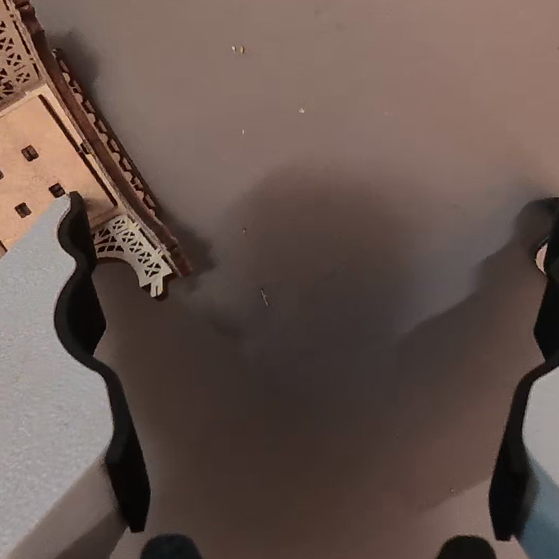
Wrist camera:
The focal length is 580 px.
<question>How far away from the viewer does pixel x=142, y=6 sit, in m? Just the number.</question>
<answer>0.138</answer>
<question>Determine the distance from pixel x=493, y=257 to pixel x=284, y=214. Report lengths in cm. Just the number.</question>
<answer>5.7</answer>
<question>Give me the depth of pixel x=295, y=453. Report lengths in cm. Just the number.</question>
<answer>18.5</answer>
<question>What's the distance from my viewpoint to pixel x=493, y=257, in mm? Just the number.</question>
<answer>151</answer>
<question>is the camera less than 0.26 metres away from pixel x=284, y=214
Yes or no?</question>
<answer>Yes</answer>
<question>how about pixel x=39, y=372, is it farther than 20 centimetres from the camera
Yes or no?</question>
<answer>No</answer>
